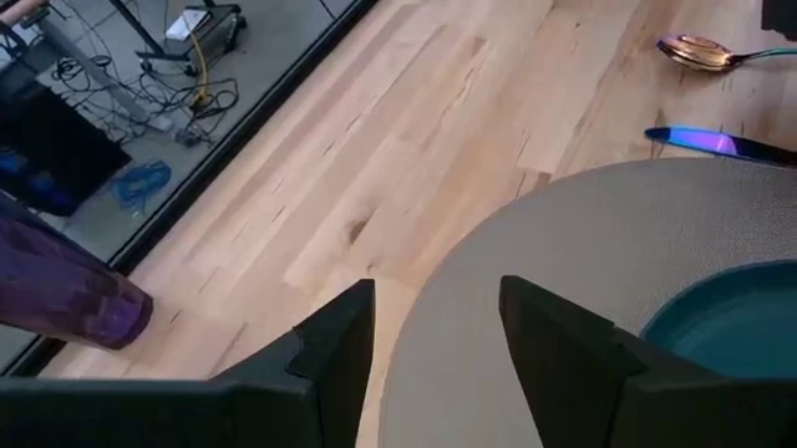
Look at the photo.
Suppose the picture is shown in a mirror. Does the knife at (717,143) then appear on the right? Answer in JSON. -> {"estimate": "no"}
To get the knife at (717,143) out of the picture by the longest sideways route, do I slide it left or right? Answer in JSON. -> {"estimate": "left"}
